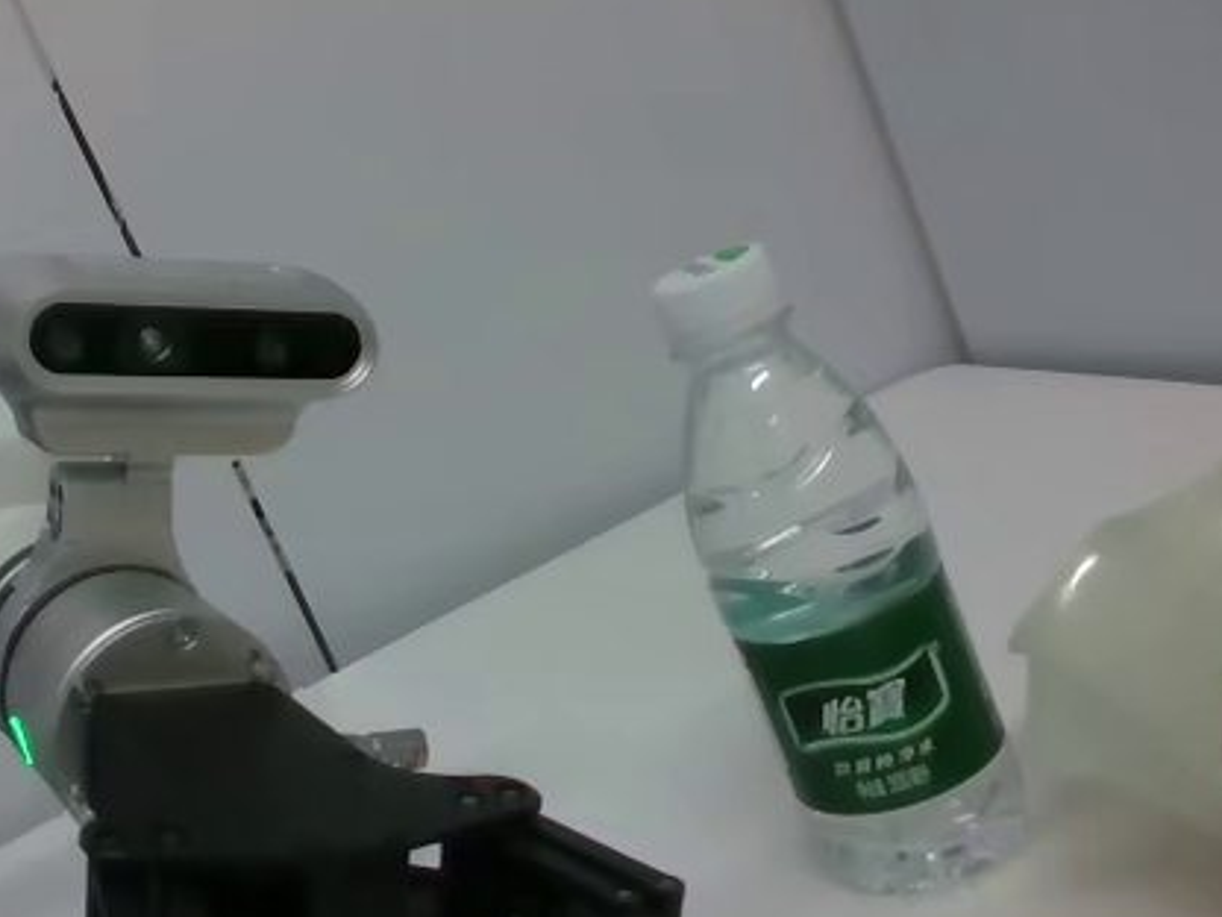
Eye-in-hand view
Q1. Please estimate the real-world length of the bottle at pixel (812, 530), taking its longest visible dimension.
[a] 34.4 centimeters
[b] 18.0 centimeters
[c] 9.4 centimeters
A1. b

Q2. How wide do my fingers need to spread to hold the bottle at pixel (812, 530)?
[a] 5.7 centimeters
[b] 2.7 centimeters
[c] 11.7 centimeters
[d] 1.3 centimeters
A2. a

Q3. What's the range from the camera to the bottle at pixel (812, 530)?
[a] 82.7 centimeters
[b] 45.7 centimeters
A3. b

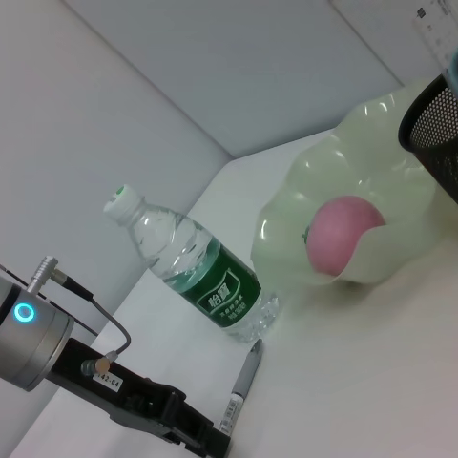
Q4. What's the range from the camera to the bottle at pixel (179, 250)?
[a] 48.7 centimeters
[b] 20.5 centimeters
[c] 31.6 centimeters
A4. a

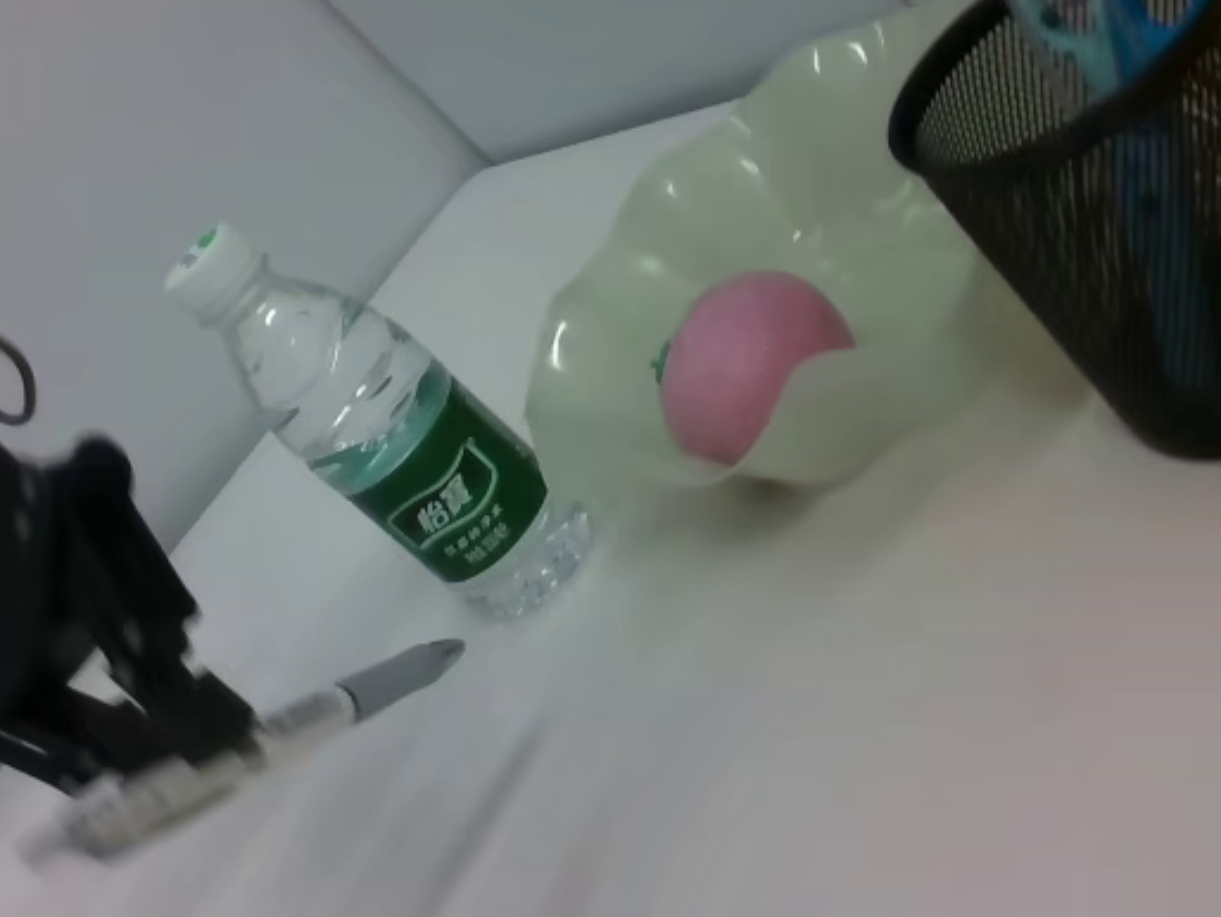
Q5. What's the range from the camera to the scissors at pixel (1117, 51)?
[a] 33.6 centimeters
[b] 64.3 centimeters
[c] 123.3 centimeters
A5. a

